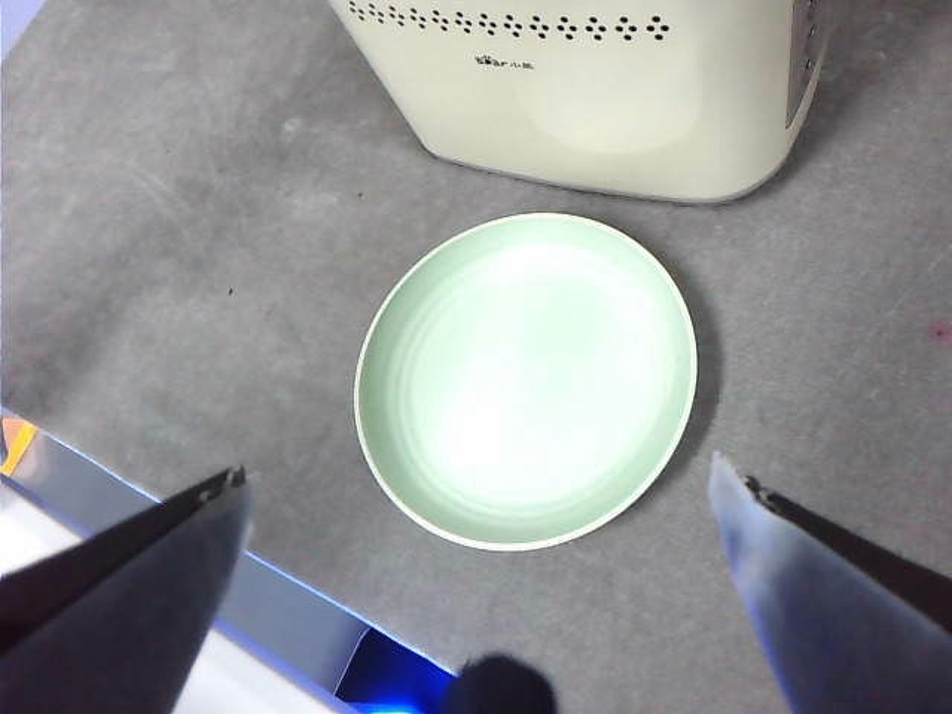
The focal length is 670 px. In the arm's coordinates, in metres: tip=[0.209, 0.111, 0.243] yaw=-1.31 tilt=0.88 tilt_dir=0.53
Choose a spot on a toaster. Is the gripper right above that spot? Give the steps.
Toaster: at (595, 89)
Going straight down, the gripper lands at: (626, 610)
Offset right in the image ≈ 0.019 m (measured parallel to the ground, though from here the point appears left of the landing spot)
Offset up in the image ≈ 0.222 m
Image right, in the arm's axes = (cos(yaw), sin(yaw)) = (cos(-1.31), sin(-1.31)) = (0.258, -0.966)
Image up, in the arm's axes = (-sin(yaw), cos(yaw)) = (0.966, 0.258)
Move = offset right * image right + offset up * image up = 0.019 * (0.258, -0.966) + 0.222 * (0.966, 0.258) = (0.219, 0.039) m
New position = tip + move = (0.209, 0.111) + (0.219, 0.039) = (0.428, 0.150) m
Distance to move = sqrt(0.219^2 + 0.039^2) = 0.222 m
Lined up (within 0.02 m)? 0.222 >= 0.02, so no
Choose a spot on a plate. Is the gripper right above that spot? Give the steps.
Plate: at (521, 374)
Going straight down, the gripper lands at: (626, 610)
Offset right in the image ≈ -0.049 m
Offset up in the image ≈ 0.131 m
Image right, in the arm's axes = (cos(yaw), sin(yaw)) = (cos(-1.31), sin(-1.31)) = (0.258, -0.966)
Image up, in the arm's axes = (-sin(yaw), cos(yaw)) = (0.966, 0.258)
Move = offset right * image right + offset up * image up = -0.049 * (0.258, -0.966) + 0.131 * (0.966, 0.258) = (0.114, 0.081) m
New position = tip + move = (0.209, 0.111) + (0.114, 0.081) = (0.323, 0.192) m
Distance to move = sqrt(0.114^2 + 0.081^2) = 0.140 m
Lined up (within 0.02 m)? 0.140 >= 0.02, so no
